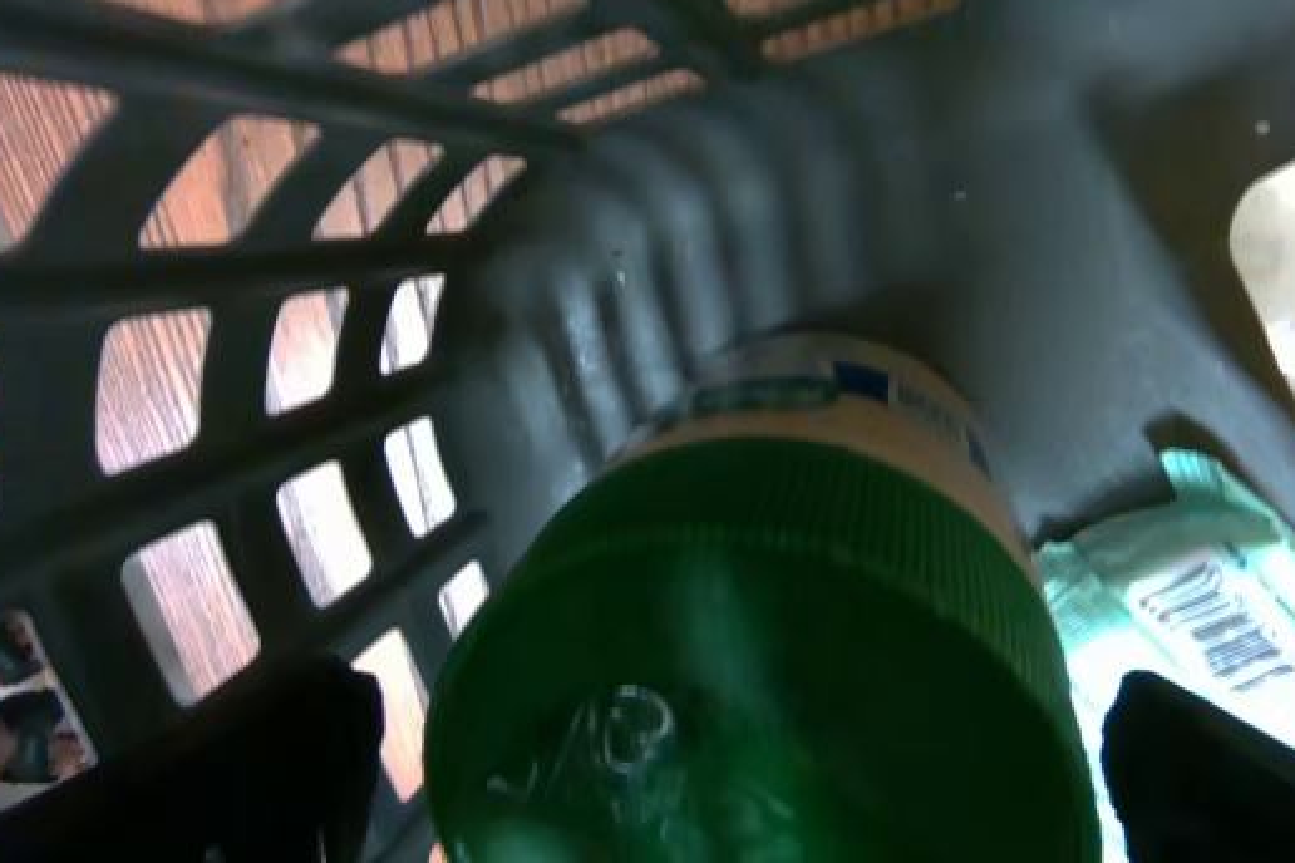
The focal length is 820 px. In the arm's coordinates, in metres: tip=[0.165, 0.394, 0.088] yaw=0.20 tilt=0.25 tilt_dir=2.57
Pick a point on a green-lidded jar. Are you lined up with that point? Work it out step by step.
Green-lidded jar: pixel (754, 683)
Where the gripper would land: (723, 702)
Offset right in the image: about 0.006 m
Offset up in the image: about 0.016 m
Image right, in the arm's axes = (cos(yaw), sin(yaw)) = (cos(0.20), sin(0.20)) = (0.980, 0.199)
Image up, in the arm's axes = (-sin(yaw), cos(yaw)) = (-0.199, 0.980)
Move = offset right * image right + offset up * image up = 0.006 * (0.980, 0.199) + 0.016 * (-0.199, 0.980) = (0.003, 0.017) m
Target = tip + move = (0.165, 0.394) + (0.003, 0.017) = (0.168, 0.411) m
Distance to move = sqrt(0.003^2 + 0.017^2) = 0.017 m
Lined up (within 0.02 m)? 0.017 < 0.02, so yes
